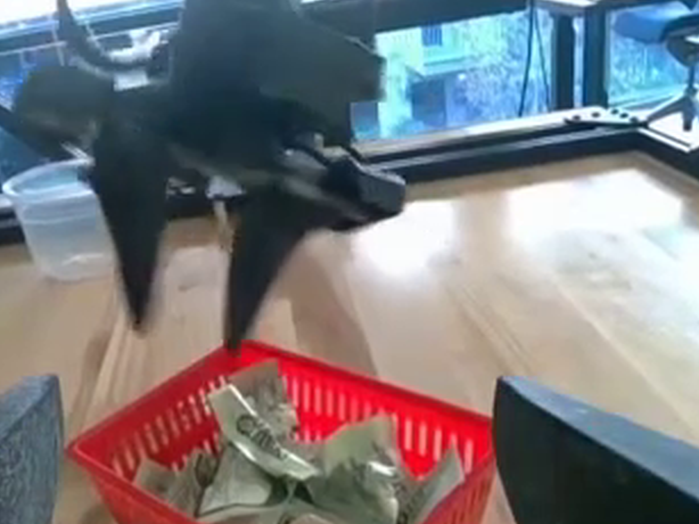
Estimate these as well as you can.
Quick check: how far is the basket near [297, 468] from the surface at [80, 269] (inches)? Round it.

About 15 inches, straight-line.

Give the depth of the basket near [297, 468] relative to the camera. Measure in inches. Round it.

That's 12 inches.

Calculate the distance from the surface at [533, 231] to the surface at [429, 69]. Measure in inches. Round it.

Just about 100 inches.

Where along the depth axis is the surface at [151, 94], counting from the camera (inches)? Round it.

About 12 inches.

